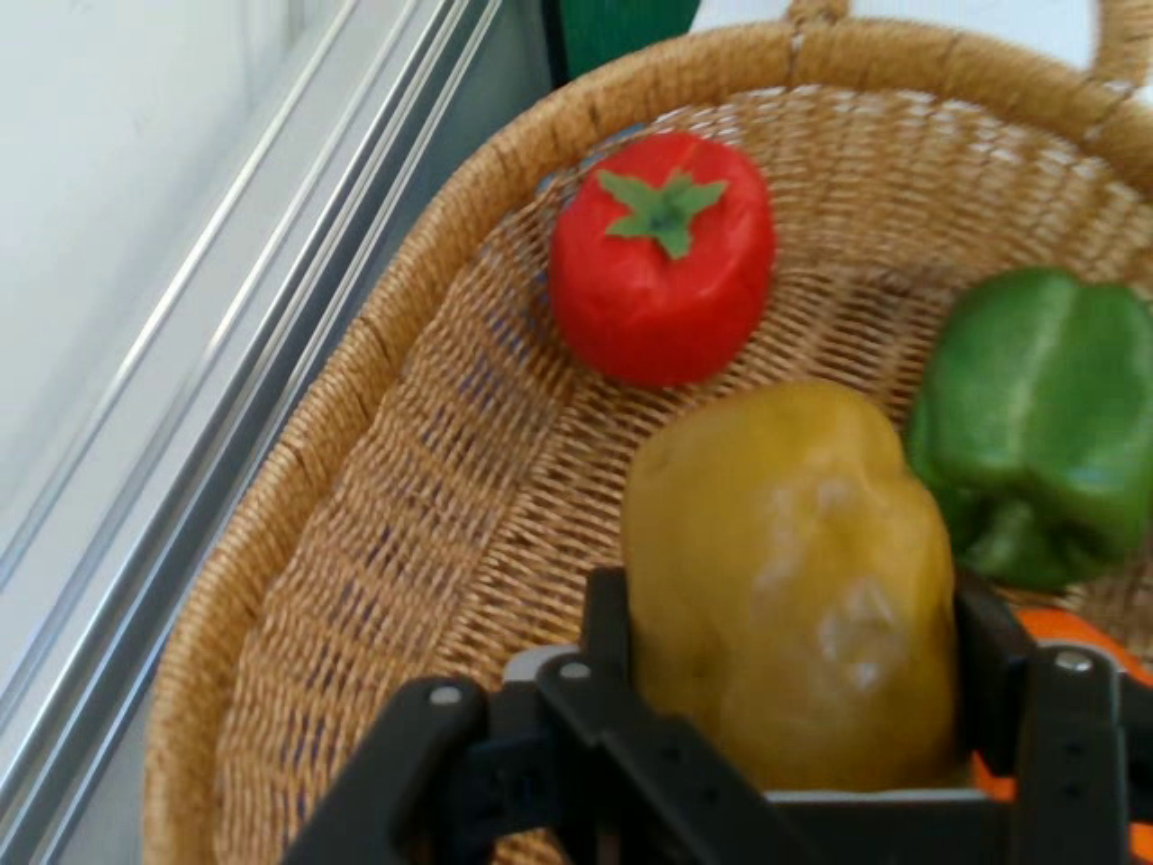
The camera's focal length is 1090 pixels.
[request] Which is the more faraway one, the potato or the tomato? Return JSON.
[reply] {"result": "tomato"}
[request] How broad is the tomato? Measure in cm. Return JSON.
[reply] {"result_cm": 6.6}
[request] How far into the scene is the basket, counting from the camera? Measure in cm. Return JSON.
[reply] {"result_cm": 32.0}
